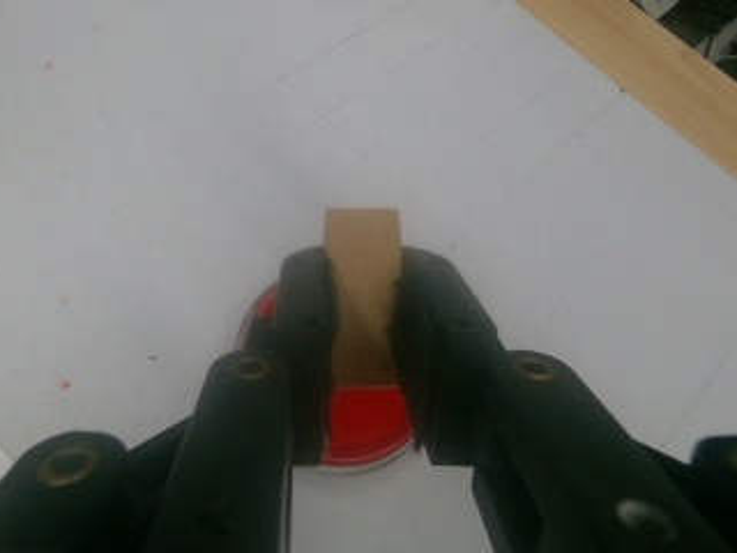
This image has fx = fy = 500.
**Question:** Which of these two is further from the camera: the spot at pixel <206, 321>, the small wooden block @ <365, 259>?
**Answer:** spot at pixel <206, 321>

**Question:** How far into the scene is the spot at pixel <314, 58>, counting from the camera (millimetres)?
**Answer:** 259

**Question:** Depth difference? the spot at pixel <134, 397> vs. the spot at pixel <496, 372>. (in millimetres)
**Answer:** 104

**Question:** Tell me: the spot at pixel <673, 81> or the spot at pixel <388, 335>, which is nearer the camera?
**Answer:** spot at pixel <388, 335>

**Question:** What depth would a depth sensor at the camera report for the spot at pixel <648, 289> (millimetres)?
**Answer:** 246

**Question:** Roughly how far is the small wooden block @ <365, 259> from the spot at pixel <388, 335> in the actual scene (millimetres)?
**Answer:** 17

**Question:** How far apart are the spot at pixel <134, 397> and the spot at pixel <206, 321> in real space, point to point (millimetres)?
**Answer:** 39

